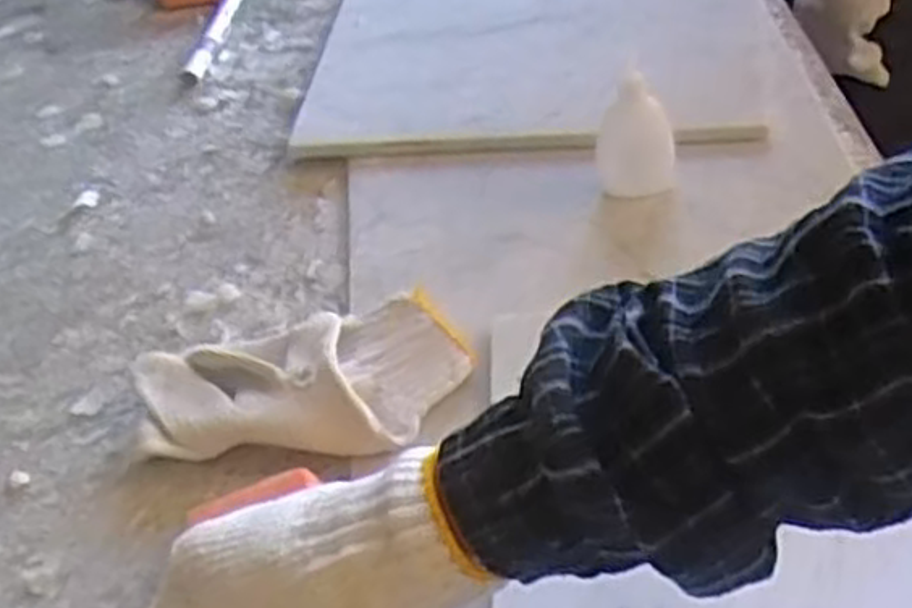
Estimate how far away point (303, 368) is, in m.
0.533
